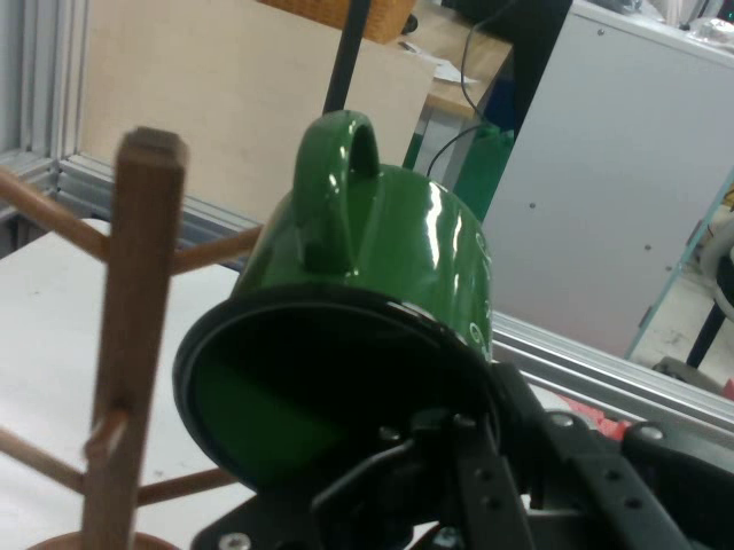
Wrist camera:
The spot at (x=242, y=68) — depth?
1021 mm

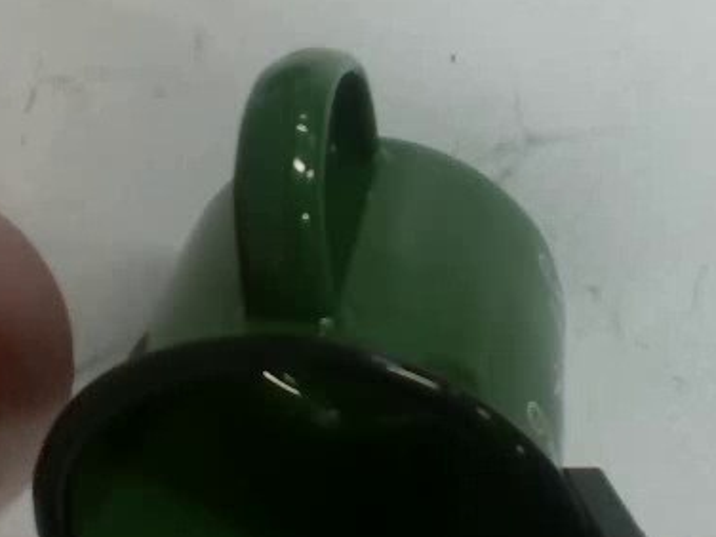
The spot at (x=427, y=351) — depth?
147 mm

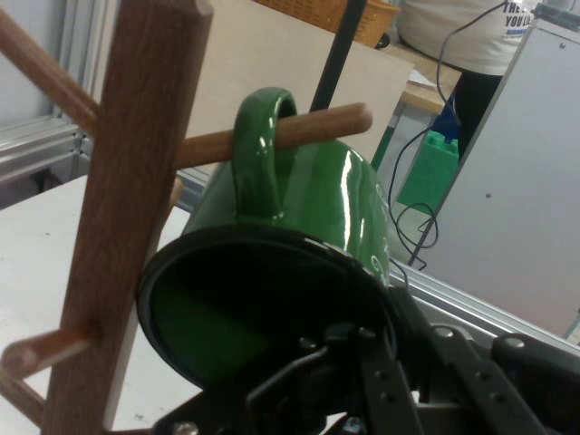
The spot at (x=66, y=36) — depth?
884 mm

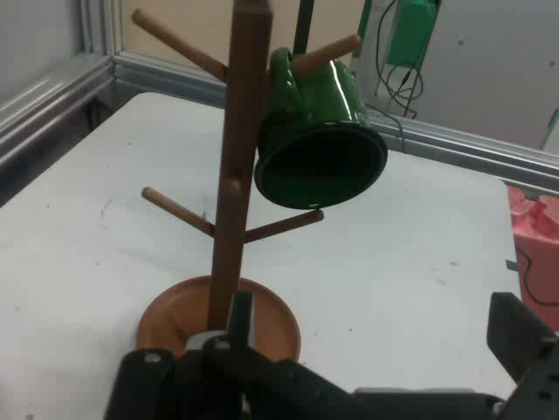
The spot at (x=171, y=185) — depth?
704 mm

